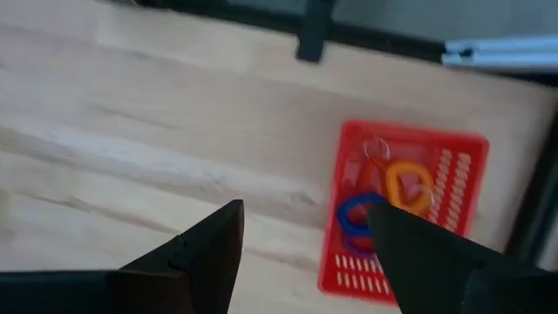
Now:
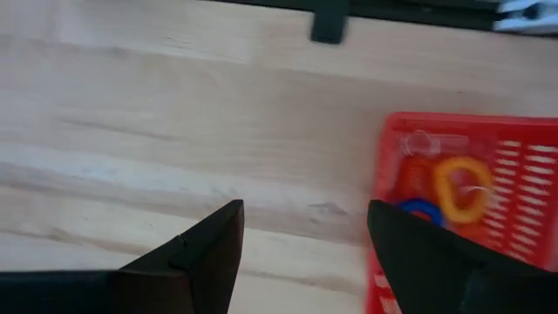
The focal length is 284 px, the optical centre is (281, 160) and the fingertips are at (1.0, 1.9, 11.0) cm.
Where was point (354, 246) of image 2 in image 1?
[318, 231]
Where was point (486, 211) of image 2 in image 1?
[429, 209]
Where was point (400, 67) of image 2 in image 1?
[365, 86]
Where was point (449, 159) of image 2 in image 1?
[399, 163]
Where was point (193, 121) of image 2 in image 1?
[196, 116]
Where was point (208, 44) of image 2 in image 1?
[215, 55]
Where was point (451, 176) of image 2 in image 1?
[400, 177]
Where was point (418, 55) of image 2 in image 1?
[380, 77]
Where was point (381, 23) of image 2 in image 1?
[352, 50]
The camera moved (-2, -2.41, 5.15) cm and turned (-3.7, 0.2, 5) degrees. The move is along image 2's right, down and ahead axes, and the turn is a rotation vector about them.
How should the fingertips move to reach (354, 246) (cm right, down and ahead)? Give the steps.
Match in image 1: (318, 231)
Lens distortion: small
Corrected for the turn = (318, 231) rotated by (3.7, -0.2, -5) degrees = (322, 208)
Parallax in y = 208 - 246 = -38 px
Pixels from centre = 208 - 160 = 48 px
Depth = (focal length × move down - pixels from centre × move ahead) / parallax = (284 × (-2.41) - 48 × 5.15) / (-38) = (-684.44 - 247.2) / (-38) = -931.64 / (-38) = 24.5 cm
Right of the camera = (x - centre x) × depth / focal length = (354 - 281) × 24.5 / 284 = 6.3 cm
Down from the camera = (y - centre y) × depth / focal length = (246 - 160) × 24.5 / 284 = 7.4 cm
Offset = (right, down, depth) - fingertips = (6.3, 7.4, 24.5) - (1.0, 1.9, 11.0) = (5.3, 5.5, 13.5) cm
Between the fingers? no
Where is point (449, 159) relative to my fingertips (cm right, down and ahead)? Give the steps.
Match in image 1: (399, 163)
Lens distortion: small
Corrected for the turn = (399, 163) rotated by (3.7, -0.2, -5) degrees = (397, 134)
Parallax in x = 397 - 449 = -52 px
Pixels from centre = 397 - 281 = 116 px
Depth = (focal length × move right - pixels from centre × move ahead) / parallax = (284 × (-2) - 116 × 5.15) / (-52) = (-568 - 597.4) / (-52) = -1165.4 / (-52) = 22.4 cm
Right of the camera ≈ 13.5 cm
Down from the camera ≈ -0.1 cm
Offset = (right, down, depth) - fingertips = (13.5, -0.1, 22.4) - (1.0, 1.9, 11.0) = (12.5, -2.0, 11.4) cm
Between the fingers? no
